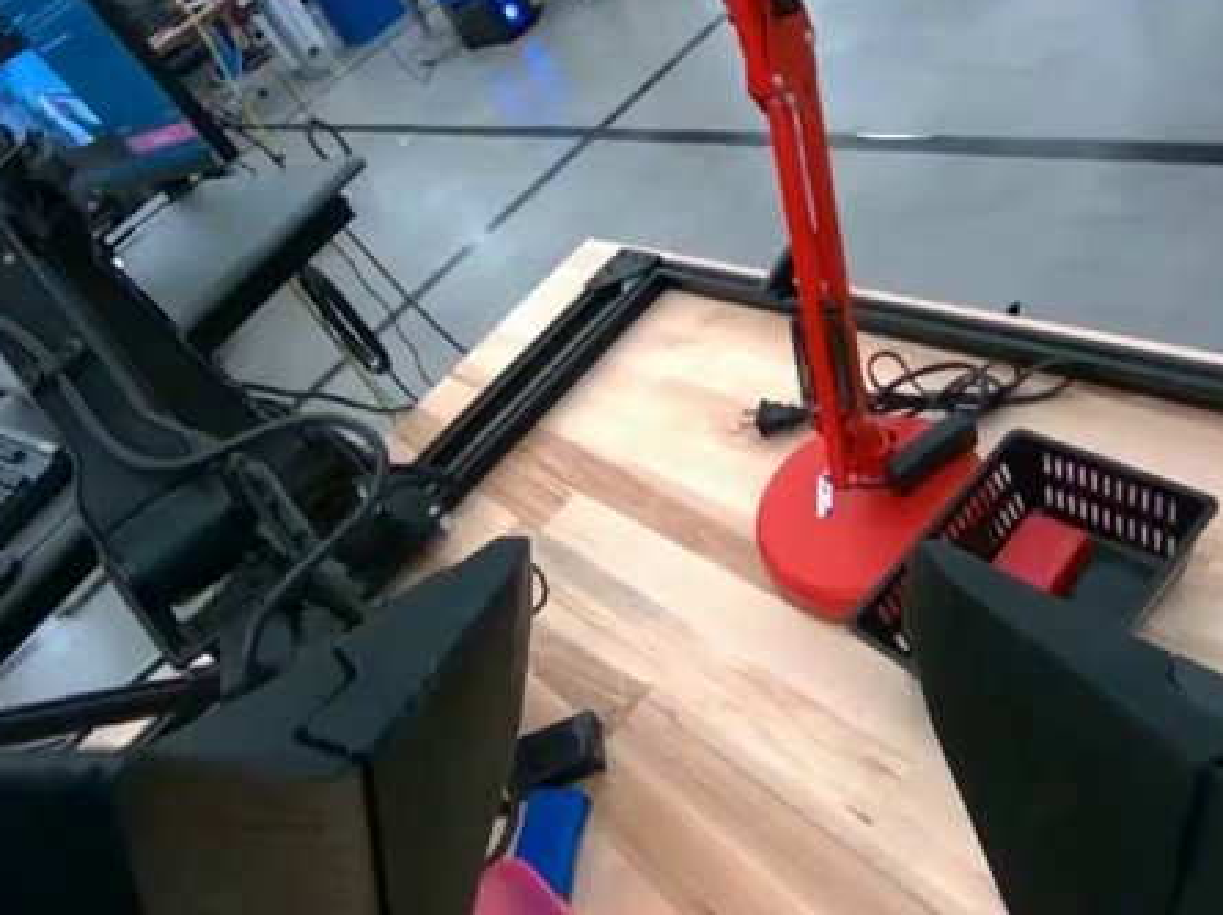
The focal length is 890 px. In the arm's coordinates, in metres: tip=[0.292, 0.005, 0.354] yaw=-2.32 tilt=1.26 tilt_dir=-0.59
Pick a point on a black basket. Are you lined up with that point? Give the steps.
Black basket: at (1051, 520)
Going straight down, the gripper lands: below the picture
Gap right in the picture ≈ 0.069 m
Gap up in the picture ≈ 0.271 m
Picture right, in the arm's axes = (cos(yaw), sin(yaw)) = (cos(-2.32), sin(-2.32)) = (-0.681, -0.732)
Picture up, in the arm's axes = (-sin(yaw), cos(yaw)) = (0.732, -0.681)
Move = gap right * picture right + gap up * picture up = 0.069 * (-0.681, -0.732) + 0.271 * (0.732, -0.681) = (0.151, -0.235) m
New position = tip + move = (0.292, 0.005) + (0.151, -0.235) = (0.443, -0.230) m
Distance to move = sqrt(0.151^2 + (-0.235)^2) = 0.279 m
Lined up (within 0.02 m)? 0.279 >= 0.02, so no
